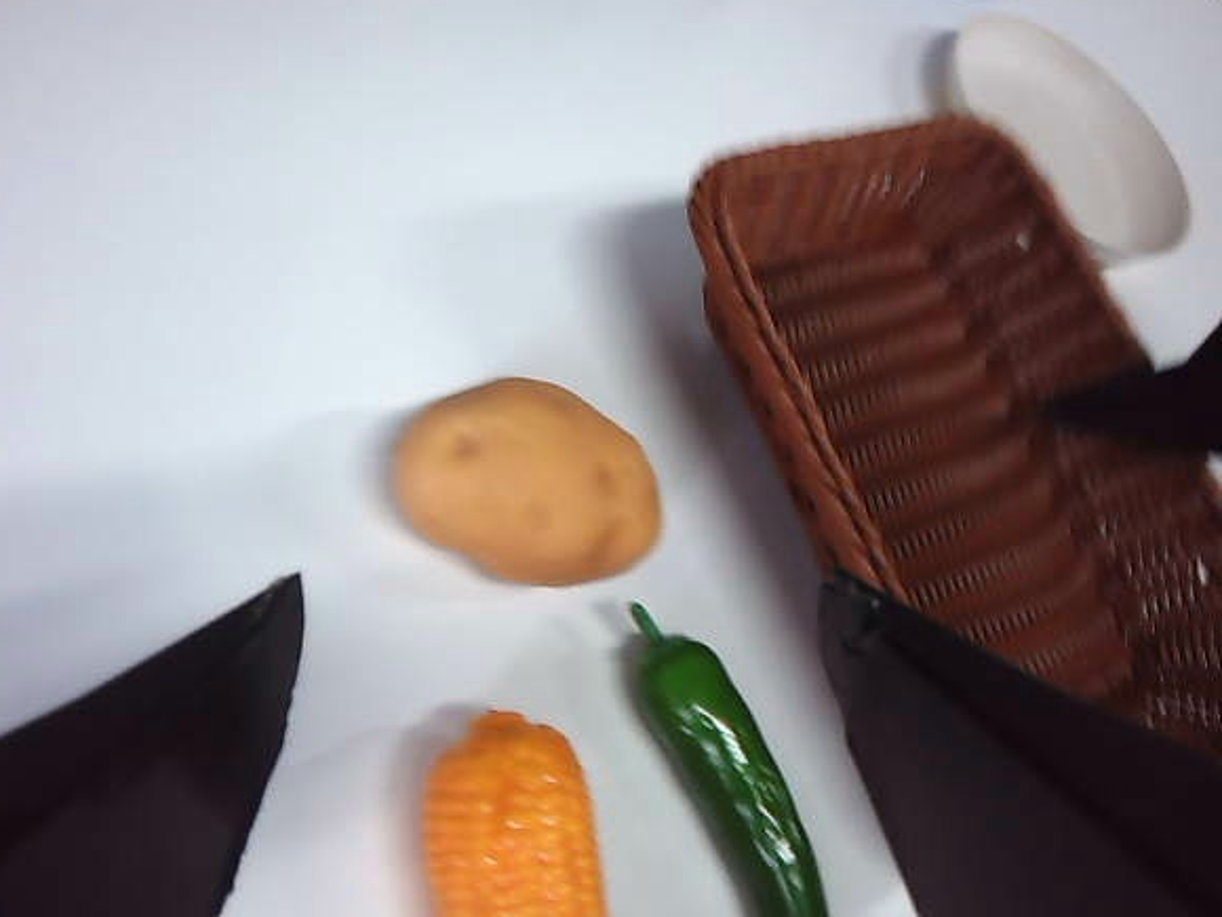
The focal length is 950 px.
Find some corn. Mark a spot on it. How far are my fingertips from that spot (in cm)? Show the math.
Where the fingertips would meet: at (563, 605), depth ≈ 13.3 cm
Corn: at (510, 833), depth ≈ 25.0 cm
Forward = object depth − fingertip depth = 25.0 − 13.3 = 11.7 cm
Right of the fingertips ≈ -1.4 cm
Down from the fingertips ≈ 8.3 cm
Straight-line distance = √(forward² + right² + down²) = √(11.7² + (-1.4)² + 8.3²) = 14.4 cm
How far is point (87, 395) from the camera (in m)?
0.314
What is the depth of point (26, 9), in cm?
37.0
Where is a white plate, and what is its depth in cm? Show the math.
Position in the image: (1065, 127)
Edge pixels: (952, 30), (1180, 236)
Size in the image = √((1180 − 952)² + (236 − 30)²) = 307 px
Real size ≈ 19.6 cm
Depth = focal length × real size / size in the image = 950 × 19.6 / 307 = 60.7 cm
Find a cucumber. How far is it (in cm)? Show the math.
Position in the image: (727, 759)
Edge pixels: (687, 784), (764, 740)
Size in the image = √((764 − 687)² + (784 − 740)²) = 89 px
Real size ≈ 2.9 cm
Depth = focal length × real size / size in the image = 950 × 2.9 / 89 = 31.0 cm
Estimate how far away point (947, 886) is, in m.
0.100
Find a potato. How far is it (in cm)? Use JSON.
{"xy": [529, 481], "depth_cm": 29.6}
